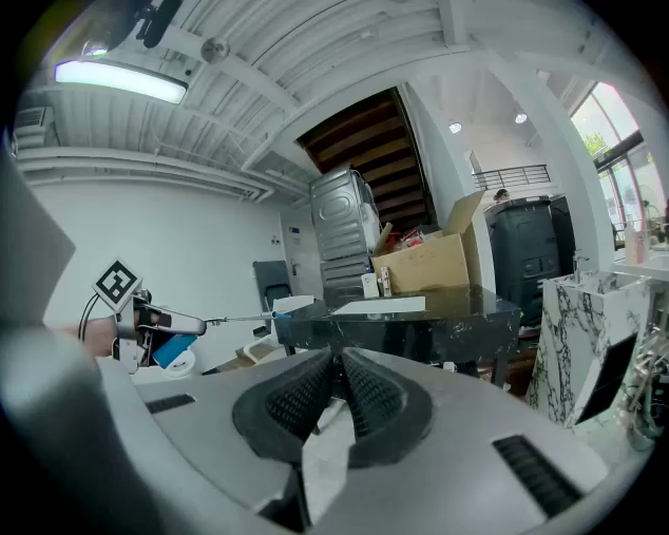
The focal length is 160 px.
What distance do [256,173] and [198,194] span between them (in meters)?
0.97

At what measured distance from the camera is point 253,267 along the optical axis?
2.35 metres

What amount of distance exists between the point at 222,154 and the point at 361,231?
232.6cm

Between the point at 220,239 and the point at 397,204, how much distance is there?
9.441ft

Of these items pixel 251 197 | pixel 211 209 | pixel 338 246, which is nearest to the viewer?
pixel 338 246

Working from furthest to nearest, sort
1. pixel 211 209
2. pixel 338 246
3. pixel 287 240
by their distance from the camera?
pixel 287 240 → pixel 211 209 → pixel 338 246

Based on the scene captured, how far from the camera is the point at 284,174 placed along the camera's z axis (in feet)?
7.69

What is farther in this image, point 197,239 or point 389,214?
point 389,214

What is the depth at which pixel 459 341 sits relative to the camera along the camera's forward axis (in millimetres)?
387

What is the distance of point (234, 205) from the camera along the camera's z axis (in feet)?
7.78

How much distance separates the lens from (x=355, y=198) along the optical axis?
1.36 metres

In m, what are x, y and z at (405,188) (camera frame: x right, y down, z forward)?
(1.108, -1.236, 2.213)

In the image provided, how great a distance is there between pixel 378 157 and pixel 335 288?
71.47 inches

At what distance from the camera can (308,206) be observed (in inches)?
147.32

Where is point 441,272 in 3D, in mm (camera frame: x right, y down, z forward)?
(617, 31, 817)

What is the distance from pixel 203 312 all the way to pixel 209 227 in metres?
1.23

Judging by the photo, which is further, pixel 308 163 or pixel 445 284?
pixel 308 163

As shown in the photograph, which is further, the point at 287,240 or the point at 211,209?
the point at 287,240

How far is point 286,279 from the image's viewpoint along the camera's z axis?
283.9 cm

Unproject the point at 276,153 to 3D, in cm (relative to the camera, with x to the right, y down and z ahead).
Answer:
(-79.4, -156.8, 185.4)

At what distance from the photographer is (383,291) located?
986 millimetres

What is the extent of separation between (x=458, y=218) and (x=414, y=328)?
0.88 meters

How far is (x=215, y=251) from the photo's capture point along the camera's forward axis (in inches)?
79.92
